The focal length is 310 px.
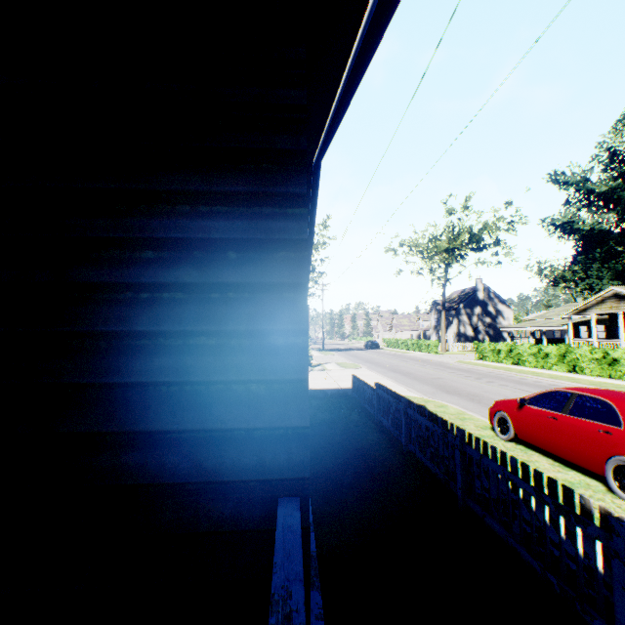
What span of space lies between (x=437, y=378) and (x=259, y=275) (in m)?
20.2

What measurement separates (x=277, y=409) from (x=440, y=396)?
14.0 metres

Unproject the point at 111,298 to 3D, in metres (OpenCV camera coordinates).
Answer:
(-0.98, -0.07, 1.52)

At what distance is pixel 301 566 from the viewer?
106cm

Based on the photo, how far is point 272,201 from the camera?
161cm

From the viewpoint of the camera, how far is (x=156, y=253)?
1550 millimetres

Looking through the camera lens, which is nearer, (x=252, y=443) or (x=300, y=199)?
(x=252, y=443)

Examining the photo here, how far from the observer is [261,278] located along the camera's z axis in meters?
1.58

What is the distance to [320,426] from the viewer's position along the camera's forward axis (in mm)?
9719

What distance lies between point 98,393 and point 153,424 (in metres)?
0.30

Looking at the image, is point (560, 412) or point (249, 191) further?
point (560, 412)

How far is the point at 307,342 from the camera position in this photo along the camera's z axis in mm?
1570

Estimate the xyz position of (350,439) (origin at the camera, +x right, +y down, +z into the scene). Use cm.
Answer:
(102, 344, 845)

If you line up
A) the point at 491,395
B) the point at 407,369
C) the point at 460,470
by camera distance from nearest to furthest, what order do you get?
the point at 460,470, the point at 491,395, the point at 407,369

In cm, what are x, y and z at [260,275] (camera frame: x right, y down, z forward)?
(-26, -18, 158)

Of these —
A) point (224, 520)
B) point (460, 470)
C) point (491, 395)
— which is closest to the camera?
point (224, 520)

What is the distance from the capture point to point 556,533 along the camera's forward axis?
3.29 metres

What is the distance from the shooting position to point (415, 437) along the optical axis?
7.01 meters

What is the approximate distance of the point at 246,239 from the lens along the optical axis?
158 cm

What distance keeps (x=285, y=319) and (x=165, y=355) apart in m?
0.61

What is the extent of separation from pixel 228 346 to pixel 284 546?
86 centimetres

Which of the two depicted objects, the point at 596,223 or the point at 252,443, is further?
the point at 596,223

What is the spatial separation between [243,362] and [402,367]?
1015 inches
